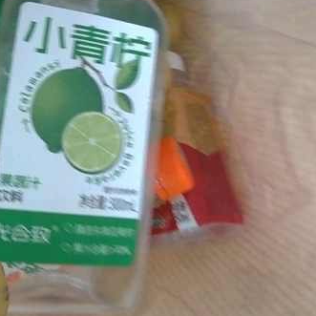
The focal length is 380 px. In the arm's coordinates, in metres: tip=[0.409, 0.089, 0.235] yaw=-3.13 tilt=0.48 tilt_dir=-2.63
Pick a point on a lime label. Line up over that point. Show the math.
Lime label: pixel (74, 129)
Going straight down, the gripper lands at: (111, 208)
Error right in the image ≈ -0.010 m
Error up in the image ≈ 0.030 m
Image right, in the arm's axes = (cos(yaw), sin(yaw)) = (cos(-3.13), sin(-3.13)) = (-1.000, -0.012)
Image up, in the arm's axes = (-sin(yaw), cos(yaw)) = (0.012, -1.000)
Move = error right × image right + error up × image up = -0.010 × (-1.000, -0.012) + 0.030 × (0.012, -1.000) = (0.010, -0.030) m
New position = tip + move = (0.409, 0.089) + (0.010, -0.030) = (0.419, 0.059) m
Length of the move = √(0.010² + (-0.030)²) = 0.032 m
Lined up before moving (within 0.02 m)? 0.032 ≥ 0.02, so no
